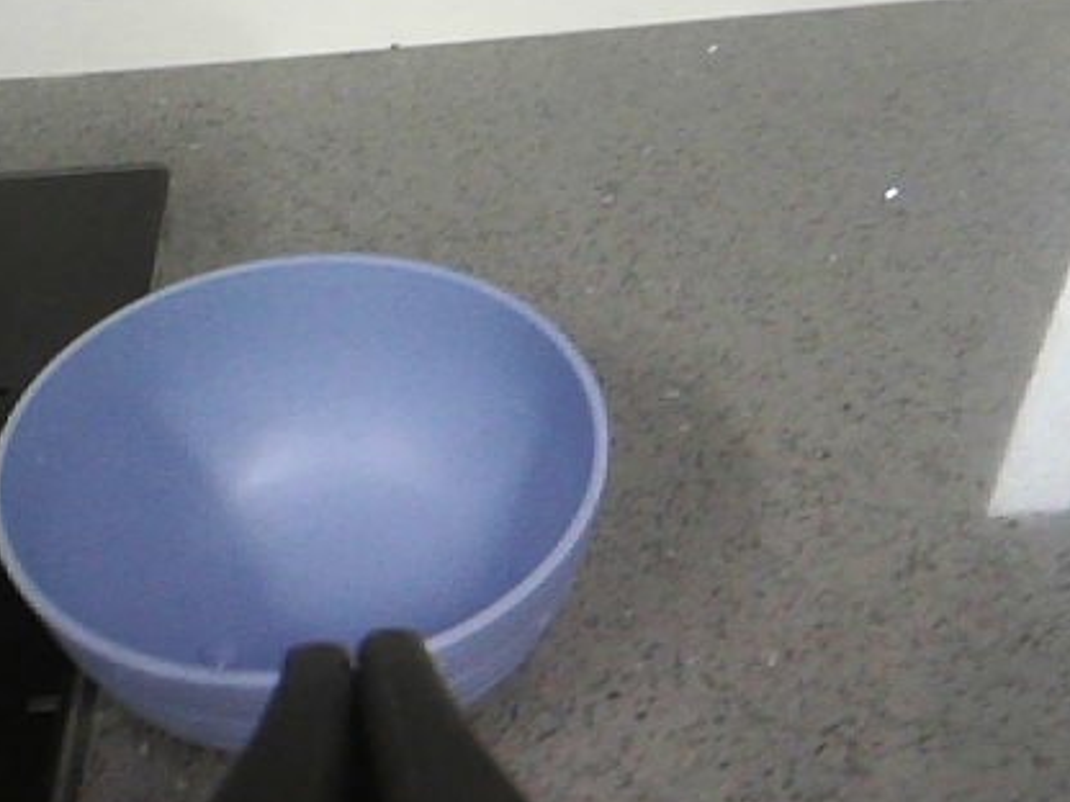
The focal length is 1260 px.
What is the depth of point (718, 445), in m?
0.394
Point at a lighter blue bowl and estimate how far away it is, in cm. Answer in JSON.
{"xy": [335, 448], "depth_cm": 38.4}
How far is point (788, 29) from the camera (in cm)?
59.5
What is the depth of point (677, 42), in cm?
59.5
